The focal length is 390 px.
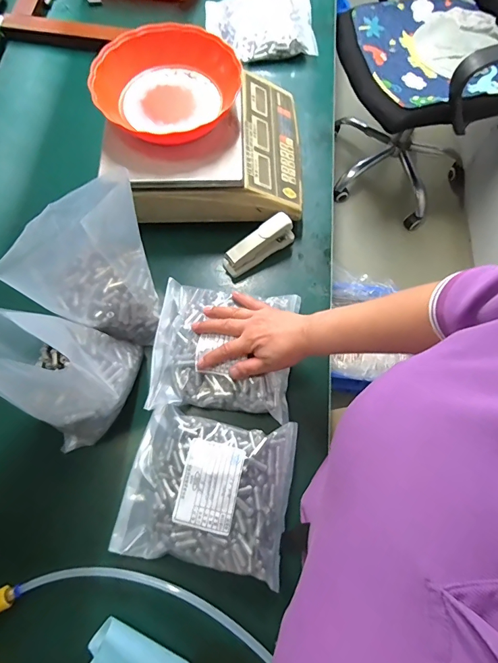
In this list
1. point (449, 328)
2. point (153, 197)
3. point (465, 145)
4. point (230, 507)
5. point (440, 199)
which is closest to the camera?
point (449, 328)

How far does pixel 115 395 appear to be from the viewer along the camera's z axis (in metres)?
0.454

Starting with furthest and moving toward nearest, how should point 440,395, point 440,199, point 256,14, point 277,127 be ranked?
1. point 440,199
2. point 256,14
3. point 277,127
4. point 440,395

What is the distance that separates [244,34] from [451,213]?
1.336 metres

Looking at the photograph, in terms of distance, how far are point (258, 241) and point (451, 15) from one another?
127.0 centimetres

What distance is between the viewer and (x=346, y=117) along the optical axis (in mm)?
1598

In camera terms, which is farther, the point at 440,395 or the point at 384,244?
the point at 384,244

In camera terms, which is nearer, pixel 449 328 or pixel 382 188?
pixel 449 328

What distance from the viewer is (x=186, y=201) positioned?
0.581 meters

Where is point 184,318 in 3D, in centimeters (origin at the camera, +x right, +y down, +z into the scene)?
(-9.3, -1.9, 55.8)

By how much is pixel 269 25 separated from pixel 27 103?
1.649ft

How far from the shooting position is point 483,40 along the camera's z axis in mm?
1197

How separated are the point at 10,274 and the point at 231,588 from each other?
454mm

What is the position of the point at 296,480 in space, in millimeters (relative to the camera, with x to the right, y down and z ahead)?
(65, 205, 529)

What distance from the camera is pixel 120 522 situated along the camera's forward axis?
48.3 centimetres

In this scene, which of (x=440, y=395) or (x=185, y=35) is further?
(x=185, y=35)

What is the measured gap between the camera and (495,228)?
175.6 centimetres

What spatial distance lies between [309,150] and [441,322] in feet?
1.599

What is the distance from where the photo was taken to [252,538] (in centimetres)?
45.5

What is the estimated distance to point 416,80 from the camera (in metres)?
1.150

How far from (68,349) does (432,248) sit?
58.26 inches

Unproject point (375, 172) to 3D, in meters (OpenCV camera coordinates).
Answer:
(0.502, -0.630, 1.533)

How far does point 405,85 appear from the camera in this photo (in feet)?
3.766
